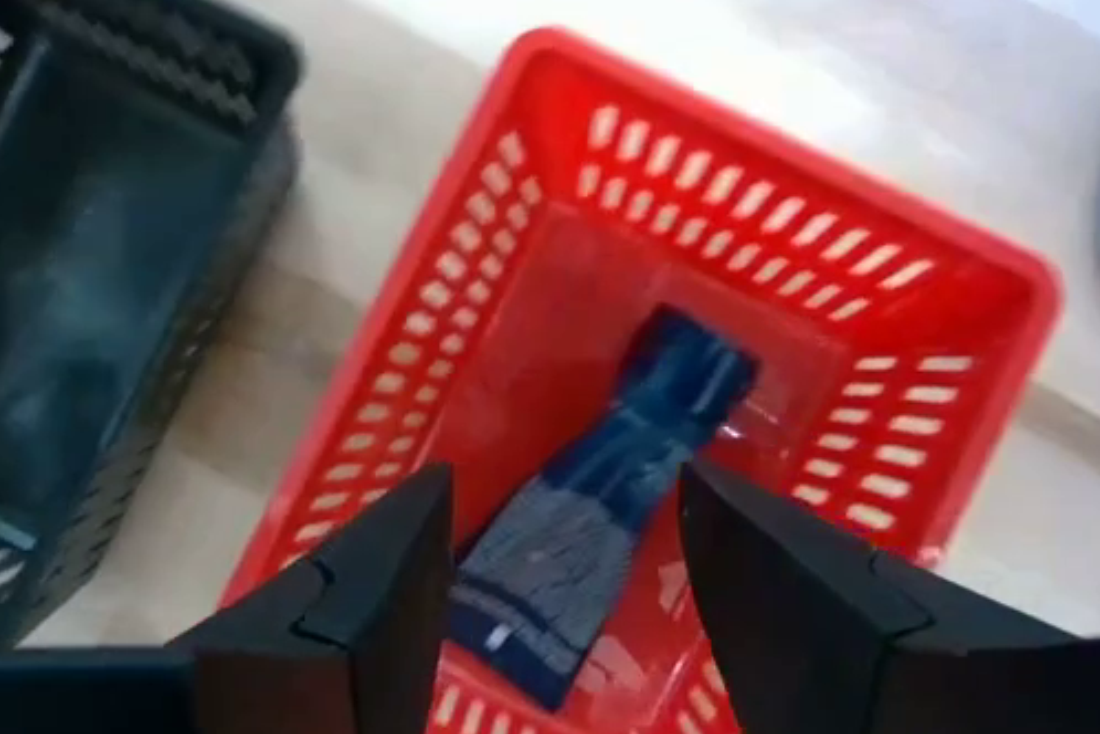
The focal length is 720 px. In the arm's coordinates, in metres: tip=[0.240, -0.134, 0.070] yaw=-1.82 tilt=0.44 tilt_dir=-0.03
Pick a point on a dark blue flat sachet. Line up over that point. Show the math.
Dark blue flat sachet: pixel (608, 483)
Where the gripper would land: (586, 476)
Gap right in the picture ≈ 0.006 m
Gap up in the picture ≈ -0.002 m
Picture right, in the arm's axes = (cos(yaw), sin(yaw)) = (cos(-1.82), sin(-1.82)) = (-0.247, -0.969)
Picture up, in the arm's axes = (-sin(yaw), cos(yaw)) = (0.969, -0.247)
Move = gap right × picture right + gap up × picture up = 0.006 × (-0.247, -0.969) + (-0.002) × (0.969, -0.247) = (-0.003, -0.005) m
Target = tip + move = (0.240, -0.134) + (-0.003, -0.005) = (0.237, -0.139) m
Distance to move = √((-0.003)² + (-0.005)²) = 0.006 m
Lined up before the move (within 0.02 m)? 0.006 < 0.02, so yes
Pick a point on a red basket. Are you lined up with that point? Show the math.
Red basket: pixel (807, 164)
Where the gripper would land: (586, 476)
Gap right in the picture ≈ 0.042 m
Gap up in the picture ≈ 0.059 m
Picture right, in the arm's axes = (cos(yaw), sin(yaw)) = (cos(-1.82), sin(-1.82)) = (-0.247, -0.969)
Picture up, in the arm's axes = (-sin(yaw), cos(yaw)) = (0.969, -0.247)
Move = gap right × picture right + gap up × picture up = 0.042 × (-0.247, -0.969) + 0.059 × (0.969, -0.247) = (0.047, -0.055) m
Target = tip + move = (0.240, -0.134) + (0.047, -0.055) = (0.287, -0.189) m
Distance to move = √(0.047² + (-0.055)²) = 0.072 m
Lined up (within 0.02 m)? 0.072 ≥ 0.02, so no
